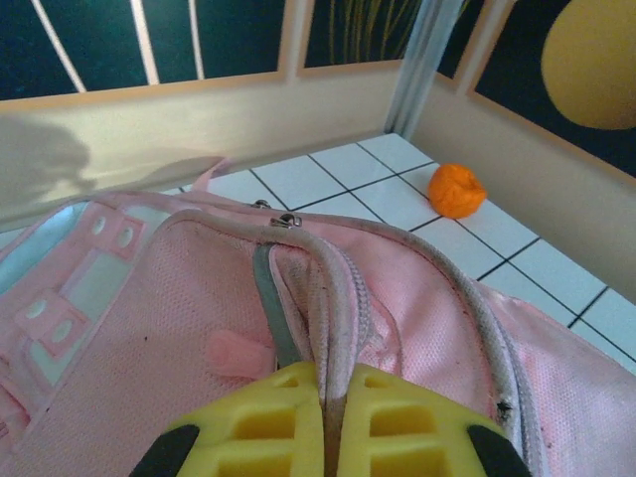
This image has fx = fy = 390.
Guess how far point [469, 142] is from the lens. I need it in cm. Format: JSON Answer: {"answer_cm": 64.9}
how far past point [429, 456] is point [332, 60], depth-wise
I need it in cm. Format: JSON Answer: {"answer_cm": 50.2}
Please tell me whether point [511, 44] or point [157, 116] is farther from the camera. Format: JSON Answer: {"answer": "point [511, 44]"}
